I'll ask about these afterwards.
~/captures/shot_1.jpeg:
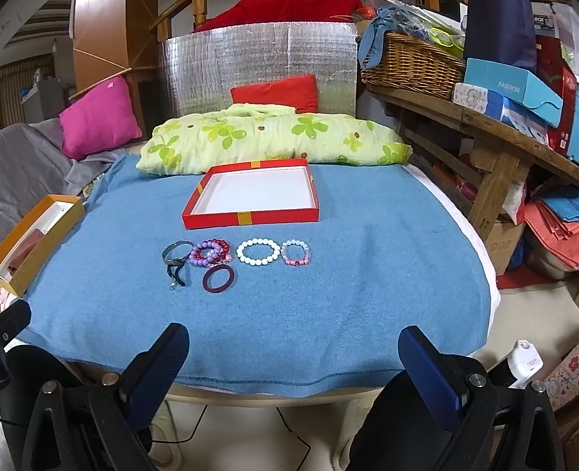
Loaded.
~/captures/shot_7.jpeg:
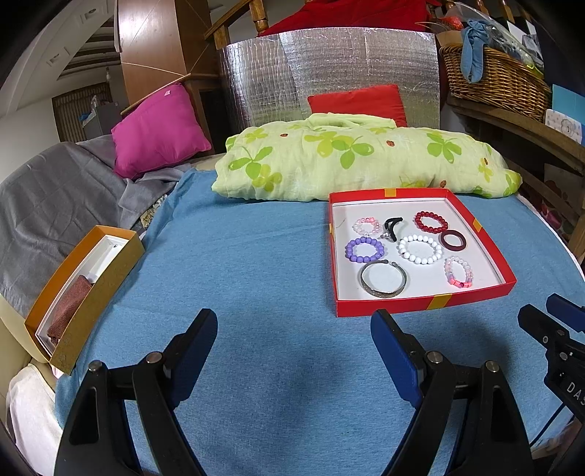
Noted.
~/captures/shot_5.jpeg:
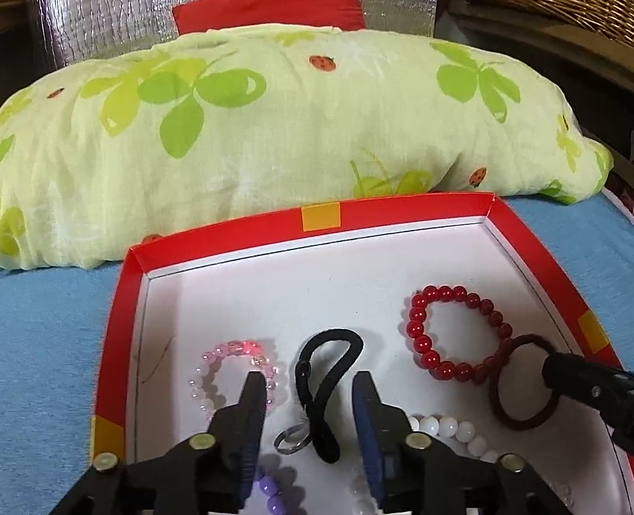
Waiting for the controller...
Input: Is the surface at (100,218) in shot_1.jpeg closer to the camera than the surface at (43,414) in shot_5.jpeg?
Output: no
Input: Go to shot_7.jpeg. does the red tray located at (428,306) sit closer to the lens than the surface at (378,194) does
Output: yes
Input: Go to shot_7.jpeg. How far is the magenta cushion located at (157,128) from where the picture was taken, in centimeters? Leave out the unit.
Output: 61.6
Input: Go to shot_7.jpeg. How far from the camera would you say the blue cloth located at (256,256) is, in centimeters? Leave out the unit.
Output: 36.7
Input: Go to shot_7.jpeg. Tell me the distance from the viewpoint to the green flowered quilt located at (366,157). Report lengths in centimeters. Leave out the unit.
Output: 41.6
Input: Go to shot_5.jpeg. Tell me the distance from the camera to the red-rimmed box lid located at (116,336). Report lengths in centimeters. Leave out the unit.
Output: 14.3
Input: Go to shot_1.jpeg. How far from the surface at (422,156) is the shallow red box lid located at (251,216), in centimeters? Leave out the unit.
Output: 114.1
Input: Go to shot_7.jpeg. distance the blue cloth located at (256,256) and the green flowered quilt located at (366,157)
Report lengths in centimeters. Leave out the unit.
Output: 29.5
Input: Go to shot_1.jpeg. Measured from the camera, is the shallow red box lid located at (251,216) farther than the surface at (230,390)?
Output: yes
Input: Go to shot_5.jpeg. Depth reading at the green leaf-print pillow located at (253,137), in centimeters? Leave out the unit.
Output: 19.7
